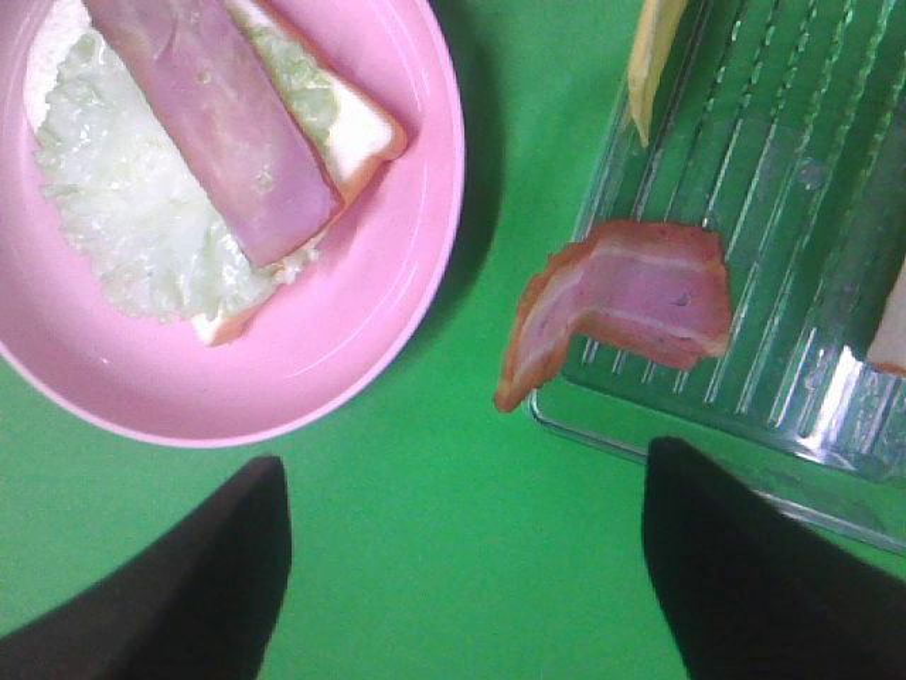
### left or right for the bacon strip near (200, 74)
left

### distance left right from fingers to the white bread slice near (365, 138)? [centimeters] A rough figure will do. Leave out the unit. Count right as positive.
-3

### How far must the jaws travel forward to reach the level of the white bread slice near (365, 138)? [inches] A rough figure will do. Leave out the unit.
6

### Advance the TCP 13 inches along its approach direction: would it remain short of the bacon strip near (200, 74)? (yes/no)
No

